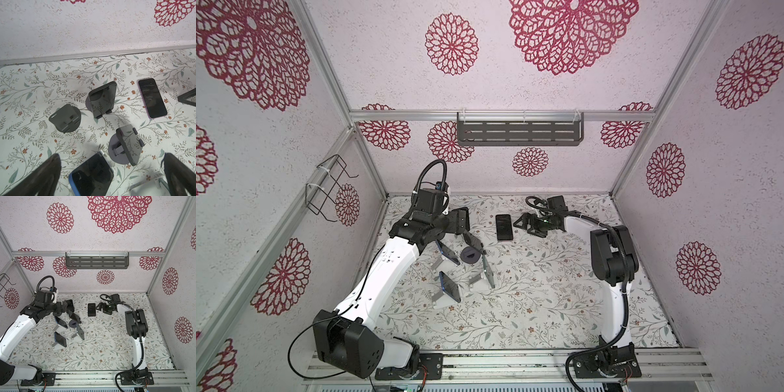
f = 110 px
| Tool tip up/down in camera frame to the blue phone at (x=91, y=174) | Down. |
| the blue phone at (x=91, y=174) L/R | Left. |
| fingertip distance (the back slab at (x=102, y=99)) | 19.5 centimeters. |
